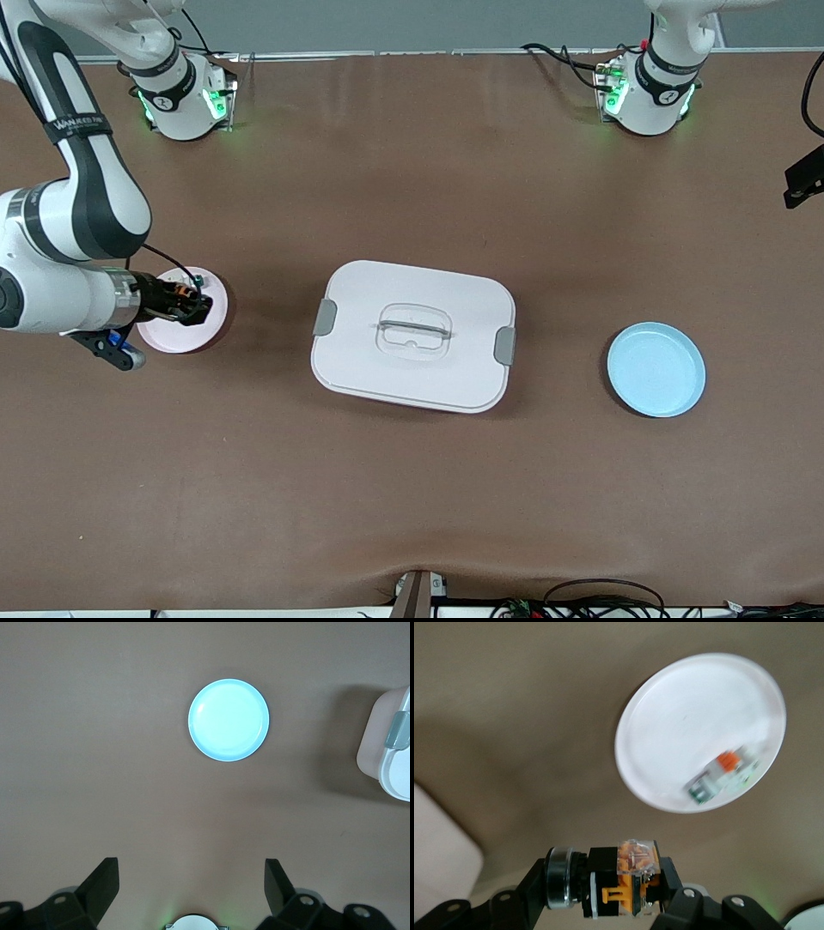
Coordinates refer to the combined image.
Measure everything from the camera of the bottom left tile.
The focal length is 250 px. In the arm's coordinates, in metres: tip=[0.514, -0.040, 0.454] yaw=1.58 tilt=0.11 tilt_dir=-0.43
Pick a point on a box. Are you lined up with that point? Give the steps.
Box: at (392, 743)
Where the gripper would land: (211, 768)
Offset right in the picture ~ 0.326 m
Offset up in the picture ~ 0.063 m
Picture right, in the arm's axes = (cos(yaw), sin(yaw)) = (cos(1.58), sin(1.58)) = (-0.009, 1.000)
Picture up, in the arm's axes = (-sin(yaw), cos(yaw)) = (-1.000, -0.009)
Move = offset right * picture right + offset up * picture up = 0.326 * (-0.009, 1.000) + 0.063 * (-1.000, -0.009) = (-0.066, 0.325) m
New position = tip + move = (0.514, -0.040) + (-0.066, 0.325) = (0.448, 0.285) m
Length of the move = sqrt((-0.066)**2 + 0.325**2) = 0.332 m
Lined up (within 0.02 m)? 0.332 >= 0.02, so no
